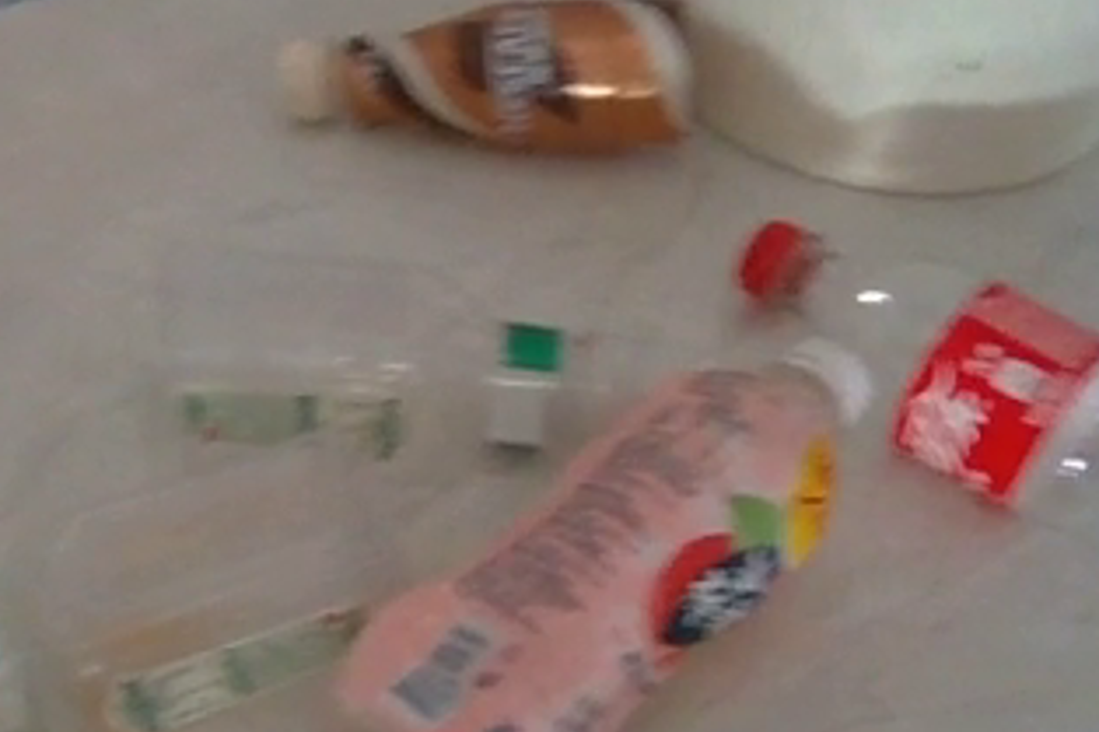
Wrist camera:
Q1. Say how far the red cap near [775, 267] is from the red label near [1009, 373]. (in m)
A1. 0.094

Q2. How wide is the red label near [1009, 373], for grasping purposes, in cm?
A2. 4.5

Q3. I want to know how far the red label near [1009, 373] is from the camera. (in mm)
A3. 428

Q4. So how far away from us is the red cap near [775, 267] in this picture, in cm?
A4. 49.2

